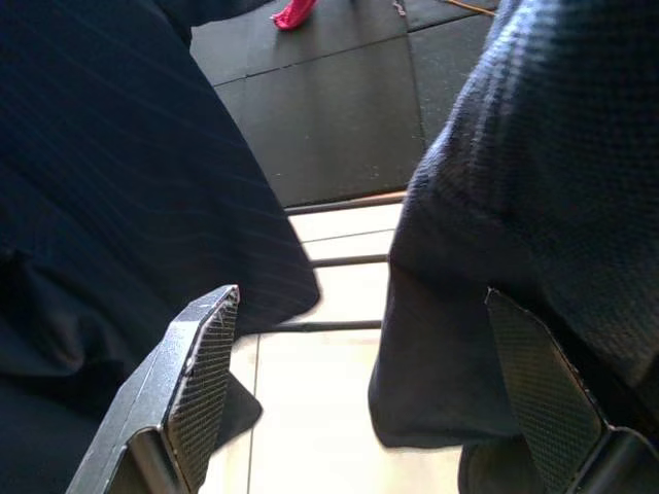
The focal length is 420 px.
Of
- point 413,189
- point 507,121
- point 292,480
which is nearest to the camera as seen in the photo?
point 507,121

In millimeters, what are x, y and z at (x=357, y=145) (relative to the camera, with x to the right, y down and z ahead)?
(59, -202, 890)

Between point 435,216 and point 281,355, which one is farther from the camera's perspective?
point 281,355

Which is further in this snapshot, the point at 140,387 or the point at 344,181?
the point at 344,181

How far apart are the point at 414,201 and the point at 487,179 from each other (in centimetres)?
4.5

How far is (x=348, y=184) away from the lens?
2.827ft

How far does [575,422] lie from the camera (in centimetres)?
7.2

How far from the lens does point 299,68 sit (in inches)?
39.99

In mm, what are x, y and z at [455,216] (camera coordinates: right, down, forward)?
(26, -5, 88)

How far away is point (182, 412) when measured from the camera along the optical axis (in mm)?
71

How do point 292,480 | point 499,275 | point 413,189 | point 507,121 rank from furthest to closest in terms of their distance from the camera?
1. point 292,480
2. point 413,189
3. point 499,275
4. point 507,121

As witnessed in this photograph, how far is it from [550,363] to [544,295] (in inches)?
0.55

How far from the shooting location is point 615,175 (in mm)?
63

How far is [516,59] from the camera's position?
6.7cm

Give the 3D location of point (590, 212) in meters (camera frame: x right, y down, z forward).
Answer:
(0.044, -0.005, 0.071)

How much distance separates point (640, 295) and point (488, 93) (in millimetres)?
43

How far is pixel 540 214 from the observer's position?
8.2 cm

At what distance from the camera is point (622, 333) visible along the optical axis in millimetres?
72

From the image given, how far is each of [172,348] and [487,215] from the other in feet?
0.215

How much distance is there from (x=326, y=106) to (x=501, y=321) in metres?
0.908

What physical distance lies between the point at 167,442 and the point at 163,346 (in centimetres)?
1.9

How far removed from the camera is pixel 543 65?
0.207 ft

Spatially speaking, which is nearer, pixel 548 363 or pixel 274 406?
pixel 548 363
